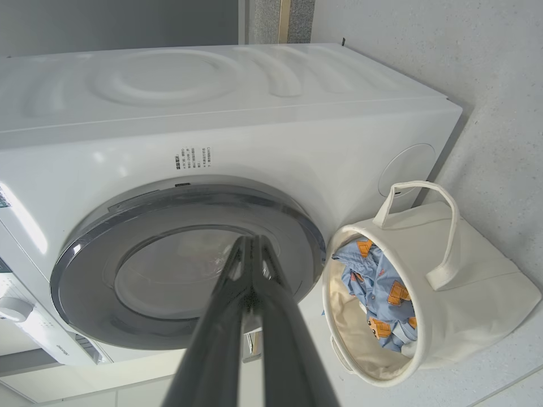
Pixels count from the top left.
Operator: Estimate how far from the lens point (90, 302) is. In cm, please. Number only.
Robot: 46.9
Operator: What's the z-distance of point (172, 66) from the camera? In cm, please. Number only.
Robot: 49.2
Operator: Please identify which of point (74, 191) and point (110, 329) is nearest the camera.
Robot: point (74, 191)
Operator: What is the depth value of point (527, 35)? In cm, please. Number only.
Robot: 38.7
